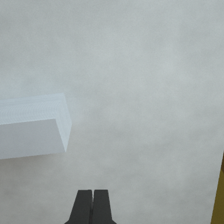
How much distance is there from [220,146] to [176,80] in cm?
11.4

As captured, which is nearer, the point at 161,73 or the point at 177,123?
the point at 161,73

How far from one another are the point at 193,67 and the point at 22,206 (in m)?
0.297

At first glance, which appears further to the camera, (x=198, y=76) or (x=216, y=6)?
(x=198, y=76)

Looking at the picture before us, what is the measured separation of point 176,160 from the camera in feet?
0.917

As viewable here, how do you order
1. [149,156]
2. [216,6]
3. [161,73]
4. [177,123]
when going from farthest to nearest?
[149,156] → [177,123] → [161,73] → [216,6]

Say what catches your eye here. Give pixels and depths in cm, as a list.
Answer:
- block (21,127): 18.8 cm

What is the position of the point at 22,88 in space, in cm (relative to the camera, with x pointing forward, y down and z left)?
(21.9, -2.3, 8.9)

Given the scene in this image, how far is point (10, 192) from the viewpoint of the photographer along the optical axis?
30.3cm

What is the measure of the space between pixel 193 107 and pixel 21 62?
18.0cm

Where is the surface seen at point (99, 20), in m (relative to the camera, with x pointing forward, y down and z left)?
(0.187, -0.078, 0.011)

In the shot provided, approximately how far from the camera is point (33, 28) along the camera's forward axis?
0.621 feet

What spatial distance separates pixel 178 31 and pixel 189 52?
0.023m

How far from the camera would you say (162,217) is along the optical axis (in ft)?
1.138

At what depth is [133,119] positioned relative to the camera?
0.798 feet

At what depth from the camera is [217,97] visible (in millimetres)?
232

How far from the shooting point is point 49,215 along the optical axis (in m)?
0.334

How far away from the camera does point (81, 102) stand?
23.0cm
